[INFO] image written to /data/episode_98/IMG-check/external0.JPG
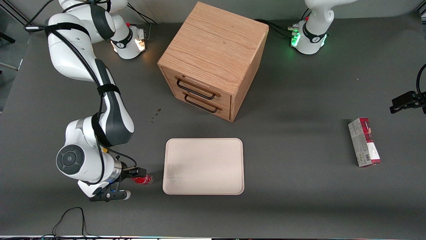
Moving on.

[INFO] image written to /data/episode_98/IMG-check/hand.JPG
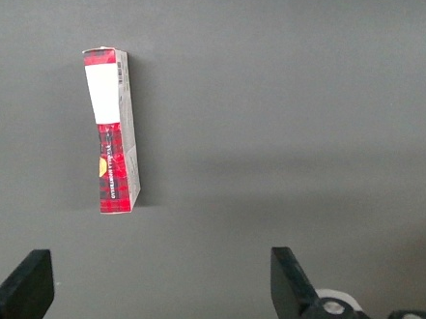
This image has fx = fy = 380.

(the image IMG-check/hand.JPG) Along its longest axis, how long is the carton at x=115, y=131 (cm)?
21.5
